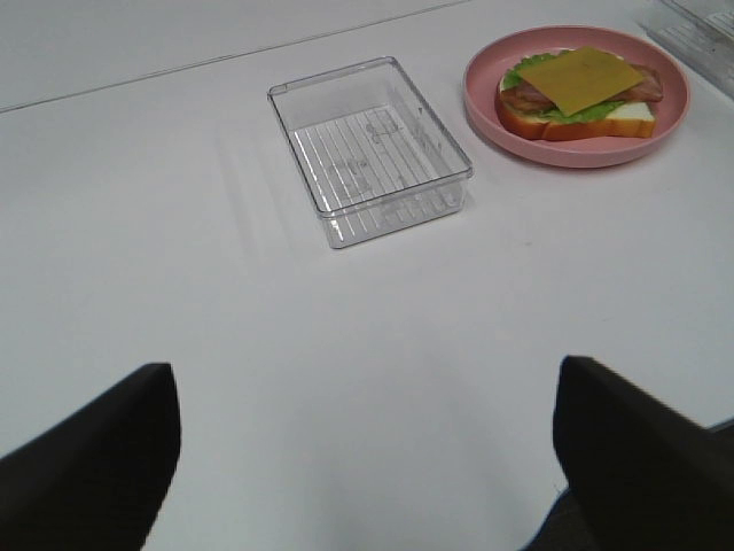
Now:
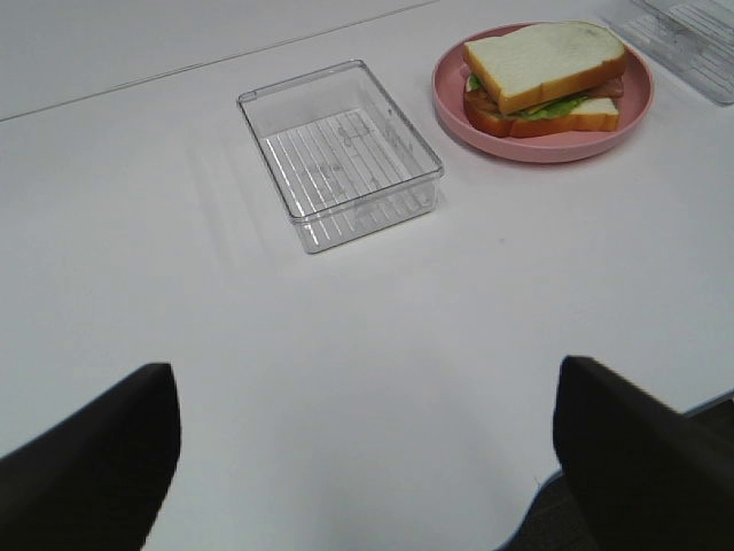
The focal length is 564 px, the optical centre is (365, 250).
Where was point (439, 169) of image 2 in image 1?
[469, 169]
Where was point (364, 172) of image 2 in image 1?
[391, 170]
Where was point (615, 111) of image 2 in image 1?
[651, 118]
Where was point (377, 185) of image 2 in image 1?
[404, 183]
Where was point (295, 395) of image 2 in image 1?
[315, 389]
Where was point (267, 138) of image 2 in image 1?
[296, 132]
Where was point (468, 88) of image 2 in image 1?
[501, 88]
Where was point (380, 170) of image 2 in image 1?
[407, 168]
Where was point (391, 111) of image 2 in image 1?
[422, 110]
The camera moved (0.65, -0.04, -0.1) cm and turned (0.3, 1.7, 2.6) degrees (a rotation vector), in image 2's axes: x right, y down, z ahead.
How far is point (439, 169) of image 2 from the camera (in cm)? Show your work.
Match in image 1: (469, 169)
Lens distortion: small
Corrected for the turn = (469, 169) rotated by (-0.3, -1.7, -2.6) degrees = (448, 168)
Shift in x = 448 − 439 = 9 px, too small to triangulate
Depth by eye ≈ 45.9 cm
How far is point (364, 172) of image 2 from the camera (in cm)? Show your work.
Match in image 1: (391, 170)
Lens distortion: small
Corrected for the turn = (391, 170) rotated by (-0.3, -1.7, -2.6) degrees = (371, 172)
Shift in x = 371 − 364 = 7 px, too small to triangulate
Depth by eye ≈ 53.5 cm
